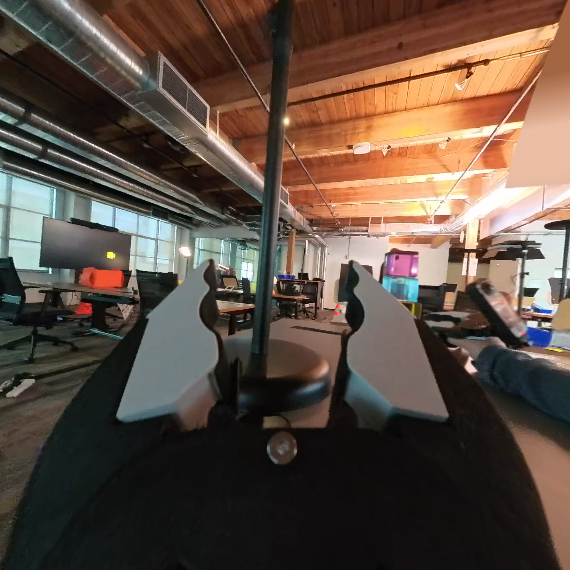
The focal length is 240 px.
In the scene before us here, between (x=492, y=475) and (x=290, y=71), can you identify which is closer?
(x=492, y=475)

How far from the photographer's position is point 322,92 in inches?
121.70

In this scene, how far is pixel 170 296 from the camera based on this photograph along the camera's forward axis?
0.101 meters

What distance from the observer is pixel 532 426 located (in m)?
0.293

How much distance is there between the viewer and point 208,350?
7.7 centimetres

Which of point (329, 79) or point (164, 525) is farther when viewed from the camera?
point (329, 79)

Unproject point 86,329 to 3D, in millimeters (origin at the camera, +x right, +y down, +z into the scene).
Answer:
(-3129, 703, 3765)

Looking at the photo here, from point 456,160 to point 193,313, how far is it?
17.892 feet

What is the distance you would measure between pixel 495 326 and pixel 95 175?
20.172 feet

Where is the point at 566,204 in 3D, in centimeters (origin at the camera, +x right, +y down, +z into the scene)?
(515.4, -146.6, 438.1)

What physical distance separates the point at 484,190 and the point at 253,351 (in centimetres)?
651.8

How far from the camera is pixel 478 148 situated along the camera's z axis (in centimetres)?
398.1

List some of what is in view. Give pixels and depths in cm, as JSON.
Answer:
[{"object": "black pole", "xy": [271, 215], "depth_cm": 39.1}]

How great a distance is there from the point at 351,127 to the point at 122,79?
288.3cm

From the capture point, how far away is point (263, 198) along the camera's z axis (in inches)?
15.54

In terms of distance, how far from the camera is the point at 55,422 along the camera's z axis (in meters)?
1.507

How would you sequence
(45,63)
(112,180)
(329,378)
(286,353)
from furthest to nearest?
(112,180)
(45,63)
(286,353)
(329,378)

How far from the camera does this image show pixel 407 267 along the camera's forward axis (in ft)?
0.773
